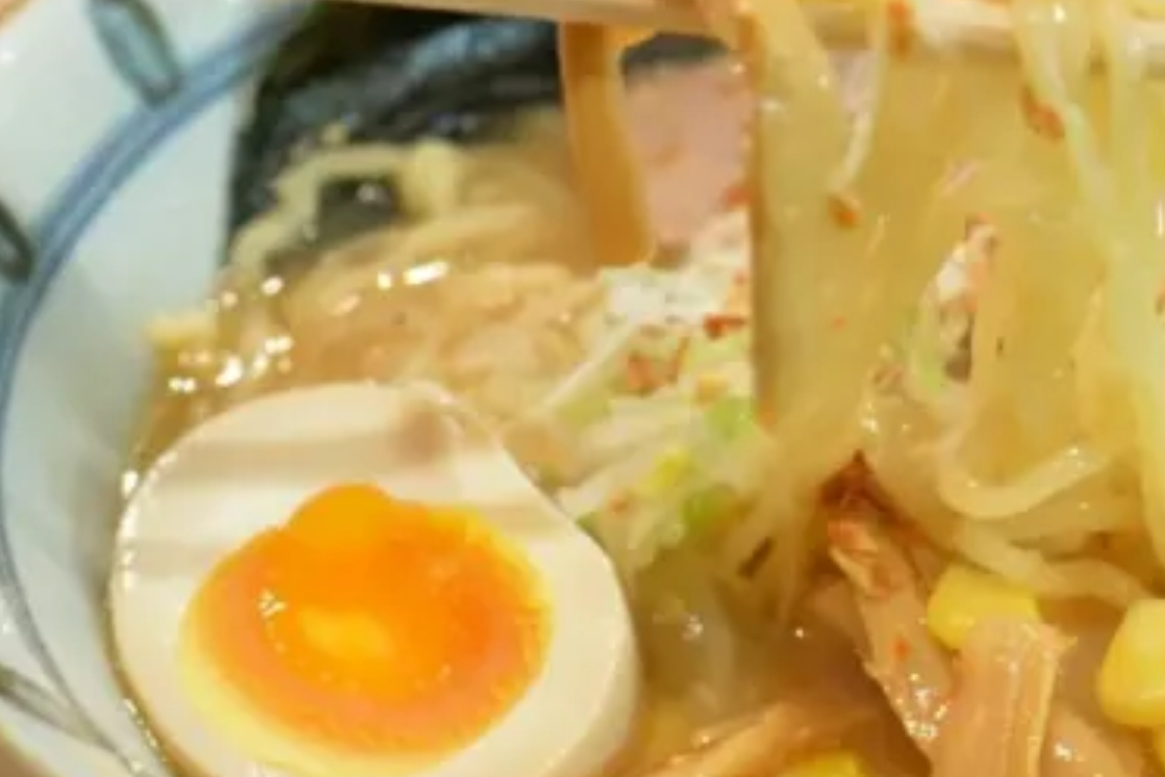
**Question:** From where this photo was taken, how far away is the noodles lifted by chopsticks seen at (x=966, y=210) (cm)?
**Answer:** 33.0 centimeters.

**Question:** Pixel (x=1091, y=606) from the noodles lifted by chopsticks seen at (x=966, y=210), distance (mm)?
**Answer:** 37 millimeters.

